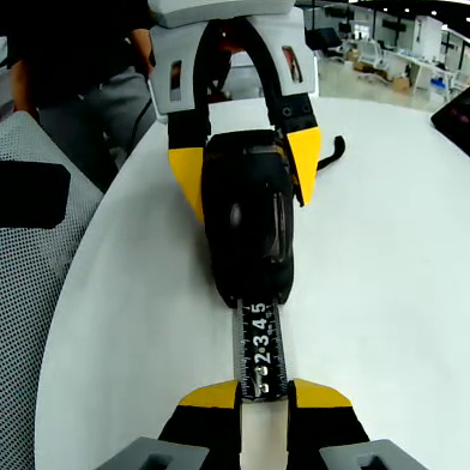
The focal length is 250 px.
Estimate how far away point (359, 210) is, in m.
0.200
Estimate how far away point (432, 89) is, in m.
2.792
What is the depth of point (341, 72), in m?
3.025
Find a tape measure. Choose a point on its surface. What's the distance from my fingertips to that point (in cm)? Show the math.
Where the fingertips would meet: at (273, 370), depth ≈ 12.5 cm
Tape measure: at (264, 381), depth ≈ 11.2 cm
Ahead = object depth - fingertip depth = 11.2 - 12.5 = -1.3 cm
Right of the fingertips ≈ -0.5 cm
Down from the fingertips ≈ 0.0 cm
Straight-line distance = sqrt(ahead^2 + right^2 + down^2) = sqrt((-1.3)^2 + (-0.5)^2 + 0.0^2) = 1.4 cm
